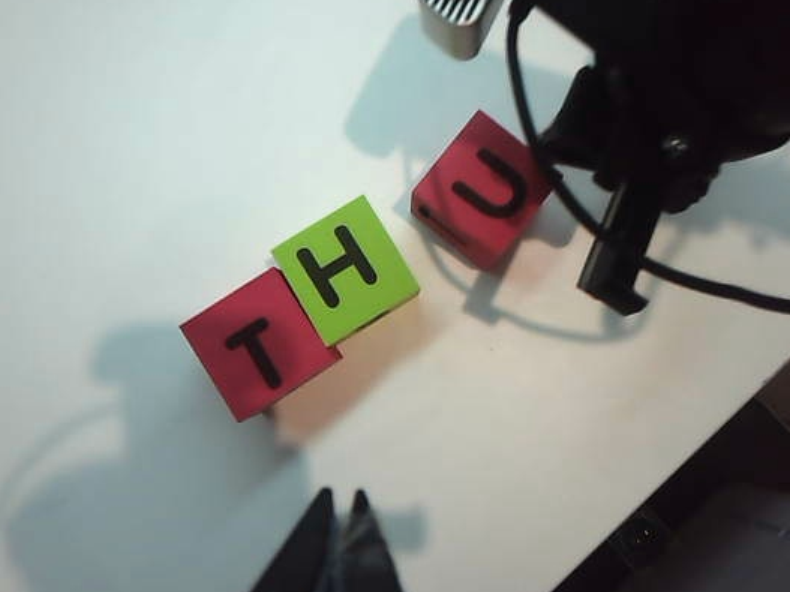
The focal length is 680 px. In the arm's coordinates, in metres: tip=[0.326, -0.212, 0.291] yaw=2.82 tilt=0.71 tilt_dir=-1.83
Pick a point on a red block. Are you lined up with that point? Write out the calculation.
Red block: at (255, 340)
Going straight down, the gripper lands at: (413, 423)
Error right in the picture ≈ -0.070 m
Error up in the picture ≈ 0.037 m
Picture right, in the arm's axes = (cos(yaw), sin(yaw)) = (cos(2.82), sin(2.82)) = (-0.949, 0.316)
Picture up, in the arm's axes = (-sin(yaw), cos(yaw)) = (-0.316, -0.949)
Move = error right × picture right + error up × picture up = -0.070 × (-0.949, 0.316) + 0.037 × (-0.316, -0.949) = (0.055, -0.057) m
Target = tip + move = (0.326, -0.212) + (0.055, -0.057) = (0.381, -0.269) m
Length of the move = √(0.055² + (-0.057)²) = 0.079 m
Lined up (within 0.02 m)? 0.079 ≥ 0.02, so no
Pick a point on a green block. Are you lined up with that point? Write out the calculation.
Green block: at (345, 272)
Going straight down, the gripper lands at: (413, 423)
Error right in the picture ≈ -0.030 m
Error up in the picture ≈ 0.069 m
Picture right, in the arm's axes = (cos(yaw), sin(yaw)) = (cos(2.82), sin(2.82)) = (-0.949, 0.316)
Picture up, in the arm's axes = (-sin(yaw), cos(yaw)) = (-0.316, -0.949)
Move = error right × picture right + error up × picture up = -0.030 × (-0.949, 0.316) + 0.069 × (-0.316, -0.949) = (0.007, -0.075) m
Target = tip + move = (0.326, -0.212) + (0.007, -0.075) = (0.333, -0.287) m
Length of the move = √(0.007² + (-0.075)²) = 0.075 m
Lined up (within 0.02 m)? 0.075 ≥ 0.02, so no
